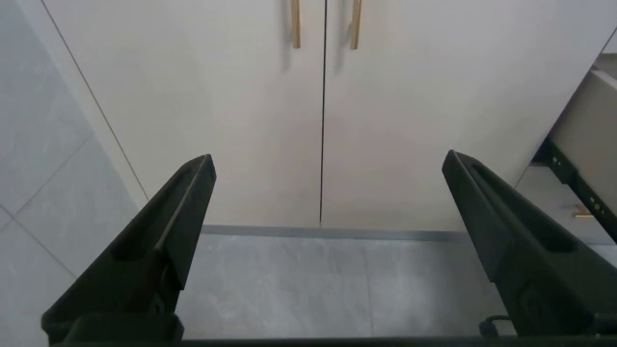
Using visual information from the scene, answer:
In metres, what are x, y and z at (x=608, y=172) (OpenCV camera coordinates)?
(0.454, -0.010, 0.466)

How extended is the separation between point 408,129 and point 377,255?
433mm

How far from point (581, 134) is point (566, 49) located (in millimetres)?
147

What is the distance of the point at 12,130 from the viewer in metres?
0.453

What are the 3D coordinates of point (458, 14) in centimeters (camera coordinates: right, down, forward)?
(21.3, -23.2, 43.8)

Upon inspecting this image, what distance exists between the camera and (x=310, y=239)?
3.055ft

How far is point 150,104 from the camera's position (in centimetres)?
56.4

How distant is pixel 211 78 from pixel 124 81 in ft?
0.502

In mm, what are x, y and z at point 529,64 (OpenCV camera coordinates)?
(348, -179, 484)

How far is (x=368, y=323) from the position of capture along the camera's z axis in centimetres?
75.3

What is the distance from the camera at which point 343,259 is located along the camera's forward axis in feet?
2.888

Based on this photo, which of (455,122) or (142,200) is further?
(142,200)

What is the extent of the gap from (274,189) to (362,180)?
197 millimetres

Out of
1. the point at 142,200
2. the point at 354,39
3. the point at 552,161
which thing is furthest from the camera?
the point at 142,200

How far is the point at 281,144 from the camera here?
2.030 ft

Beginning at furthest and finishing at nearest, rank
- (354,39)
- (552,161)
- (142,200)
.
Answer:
(142,200)
(552,161)
(354,39)

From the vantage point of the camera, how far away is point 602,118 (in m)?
0.479

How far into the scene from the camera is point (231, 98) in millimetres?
550

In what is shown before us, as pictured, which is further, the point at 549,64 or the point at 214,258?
the point at 214,258

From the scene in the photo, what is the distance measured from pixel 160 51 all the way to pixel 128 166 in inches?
11.50

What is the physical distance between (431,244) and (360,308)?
29.5cm

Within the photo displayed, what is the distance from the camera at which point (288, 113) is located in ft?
1.866
